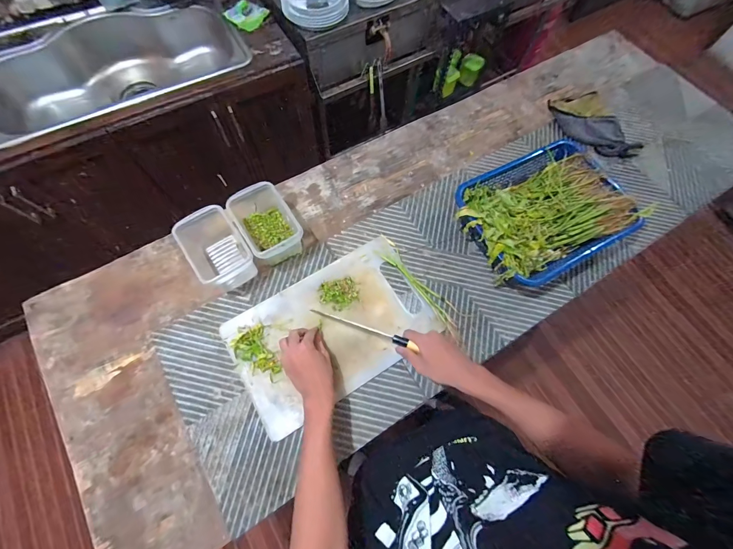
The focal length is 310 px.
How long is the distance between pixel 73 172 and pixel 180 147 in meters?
0.344

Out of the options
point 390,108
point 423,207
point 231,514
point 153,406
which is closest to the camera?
point 231,514

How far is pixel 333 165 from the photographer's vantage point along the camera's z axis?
0.793m

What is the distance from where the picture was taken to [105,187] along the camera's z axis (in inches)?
44.00

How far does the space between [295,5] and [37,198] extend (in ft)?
3.532

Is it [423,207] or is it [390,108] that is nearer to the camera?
[423,207]

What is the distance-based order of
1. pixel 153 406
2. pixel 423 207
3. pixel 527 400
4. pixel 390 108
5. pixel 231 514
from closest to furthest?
pixel 527 400
pixel 231 514
pixel 153 406
pixel 423 207
pixel 390 108

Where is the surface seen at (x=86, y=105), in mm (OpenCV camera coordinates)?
(-1091, -661, 1219)

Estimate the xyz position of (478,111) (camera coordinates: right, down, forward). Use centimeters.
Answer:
(31.4, -45.8, 87.5)

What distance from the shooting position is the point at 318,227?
28.99 inches

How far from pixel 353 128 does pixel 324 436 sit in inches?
50.09

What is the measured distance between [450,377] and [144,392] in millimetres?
572

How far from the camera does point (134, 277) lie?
0.672 metres

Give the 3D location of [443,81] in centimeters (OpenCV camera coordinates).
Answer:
(36.4, -91.2, 147.4)

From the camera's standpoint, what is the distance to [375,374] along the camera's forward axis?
0.609 m

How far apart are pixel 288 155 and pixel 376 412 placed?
1070 millimetres

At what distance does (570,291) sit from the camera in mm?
683

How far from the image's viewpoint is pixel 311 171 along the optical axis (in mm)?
786

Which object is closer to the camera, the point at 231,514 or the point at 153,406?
the point at 231,514

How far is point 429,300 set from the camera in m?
0.660

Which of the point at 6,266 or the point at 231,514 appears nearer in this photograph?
the point at 231,514

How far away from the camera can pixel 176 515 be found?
20.99 inches

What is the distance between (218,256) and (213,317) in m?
0.143
